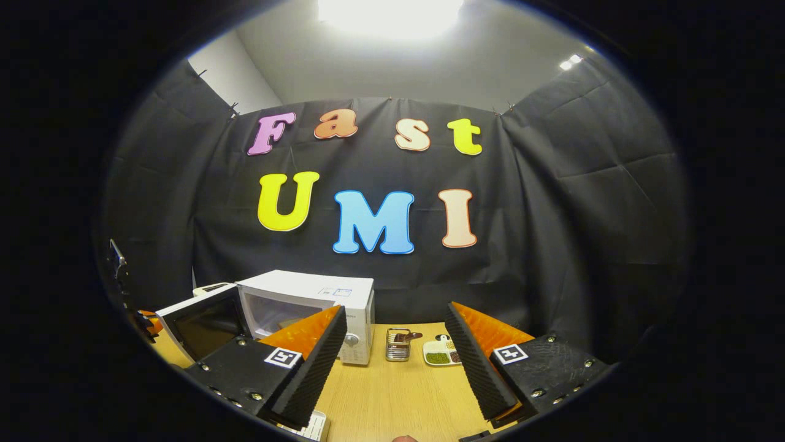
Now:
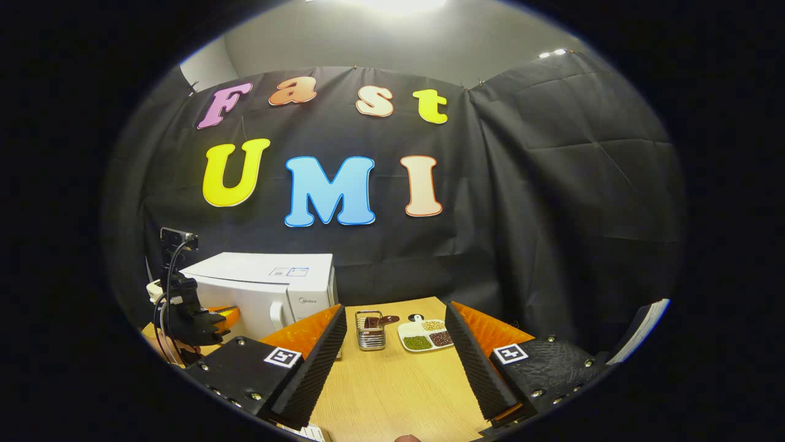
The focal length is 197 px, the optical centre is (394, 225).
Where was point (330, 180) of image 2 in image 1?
[374, 213]
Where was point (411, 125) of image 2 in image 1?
[448, 158]
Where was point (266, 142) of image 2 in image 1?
[316, 176]
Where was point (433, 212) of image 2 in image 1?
[469, 243]
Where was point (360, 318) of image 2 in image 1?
[391, 334]
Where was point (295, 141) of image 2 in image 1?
[342, 175]
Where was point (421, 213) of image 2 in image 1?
[457, 245]
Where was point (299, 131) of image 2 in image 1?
[345, 165]
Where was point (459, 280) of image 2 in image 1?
[488, 306]
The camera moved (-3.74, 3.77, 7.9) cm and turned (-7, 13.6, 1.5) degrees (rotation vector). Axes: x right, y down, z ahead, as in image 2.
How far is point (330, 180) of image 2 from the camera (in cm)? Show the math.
Same point in image 1: (374, 213)
Lens distortion: too large to triangulate
Depth by eye ≈ 71.6 cm
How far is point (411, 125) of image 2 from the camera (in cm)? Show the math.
Same point in image 1: (448, 158)
Lens distortion: too large to triangulate
Depth by eye ≈ 81.7 cm
